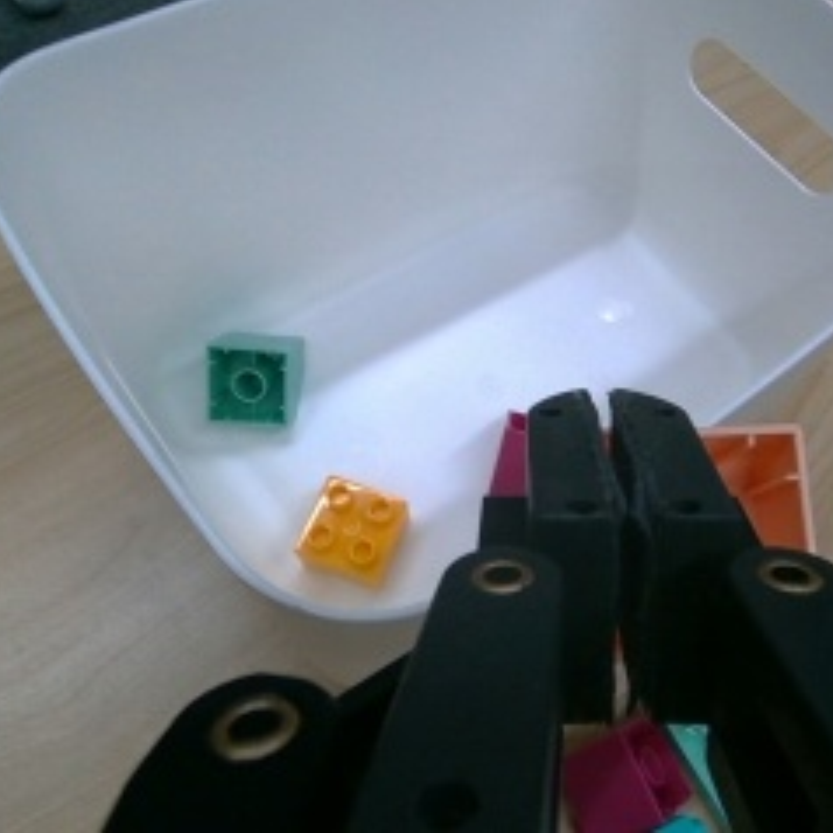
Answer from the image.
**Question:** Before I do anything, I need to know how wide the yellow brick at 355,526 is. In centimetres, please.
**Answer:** approx. 3.4 cm

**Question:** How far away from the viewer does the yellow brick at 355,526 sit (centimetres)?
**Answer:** approx. 28.4 cm

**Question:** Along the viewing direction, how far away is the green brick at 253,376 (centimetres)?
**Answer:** approx. 30.0 cm

